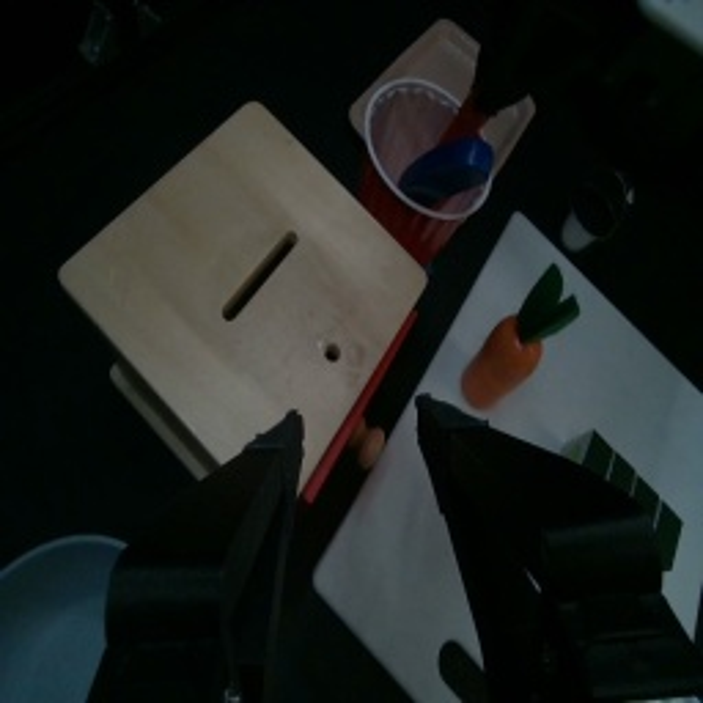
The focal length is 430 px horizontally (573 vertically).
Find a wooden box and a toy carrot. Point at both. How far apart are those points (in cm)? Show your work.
Wooden box: pixel (237, 275), depth ≈ 24.0 cm
Toy carrot: pixel (514, 352), depth ≈ 31.0 cm
Offset across the image ≈ 18.4 cm
Depth offset = 31.0 - 24.0 = 7.0 cm
Straight-line distance = sqrt(offset across the image^2 + depth offset^2) = sqrt(18.4^2 + 7.0^2) = 19.7 cm
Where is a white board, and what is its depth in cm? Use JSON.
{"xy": [564, 440], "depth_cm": 39.0}
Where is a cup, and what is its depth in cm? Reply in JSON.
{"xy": [416, 133], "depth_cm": 35.5}
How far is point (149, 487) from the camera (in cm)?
30.1
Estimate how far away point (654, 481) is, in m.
0.401
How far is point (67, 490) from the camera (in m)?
0.288
